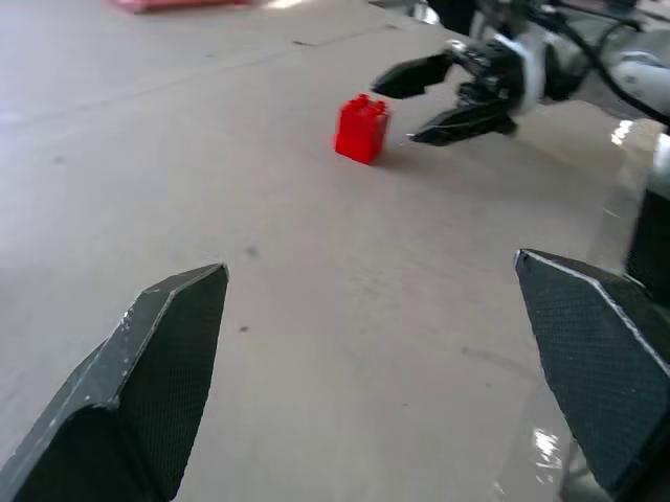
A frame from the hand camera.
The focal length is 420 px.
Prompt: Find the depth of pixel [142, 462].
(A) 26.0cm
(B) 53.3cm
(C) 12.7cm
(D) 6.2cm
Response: D

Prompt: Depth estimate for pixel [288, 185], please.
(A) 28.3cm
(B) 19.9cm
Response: A

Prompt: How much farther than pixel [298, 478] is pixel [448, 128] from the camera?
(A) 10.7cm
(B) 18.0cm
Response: B

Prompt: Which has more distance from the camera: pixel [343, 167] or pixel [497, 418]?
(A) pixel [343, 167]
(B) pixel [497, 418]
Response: A

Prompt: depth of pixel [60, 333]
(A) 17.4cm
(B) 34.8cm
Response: A

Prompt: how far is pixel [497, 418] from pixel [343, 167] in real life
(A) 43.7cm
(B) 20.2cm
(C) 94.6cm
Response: B

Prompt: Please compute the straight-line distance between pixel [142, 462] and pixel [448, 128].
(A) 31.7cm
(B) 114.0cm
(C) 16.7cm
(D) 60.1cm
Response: A

